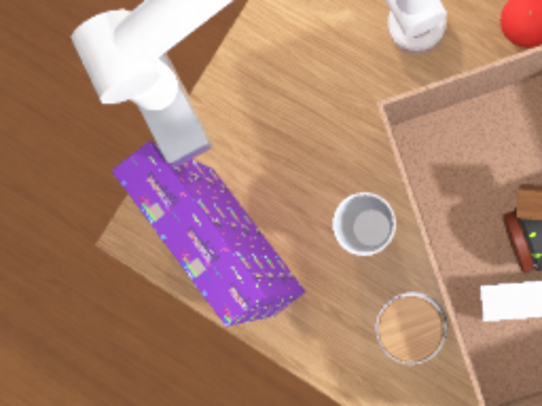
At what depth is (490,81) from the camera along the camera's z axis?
4.042 feet

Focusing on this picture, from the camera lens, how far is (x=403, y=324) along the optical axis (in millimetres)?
1206

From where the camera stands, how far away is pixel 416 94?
1164 mm

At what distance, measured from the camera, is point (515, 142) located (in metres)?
1.301

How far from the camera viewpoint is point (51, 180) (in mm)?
2335

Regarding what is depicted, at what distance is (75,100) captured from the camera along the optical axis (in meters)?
2.340

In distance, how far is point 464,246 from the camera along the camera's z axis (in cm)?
130.4

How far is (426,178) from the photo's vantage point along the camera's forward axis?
131.9 centimetres
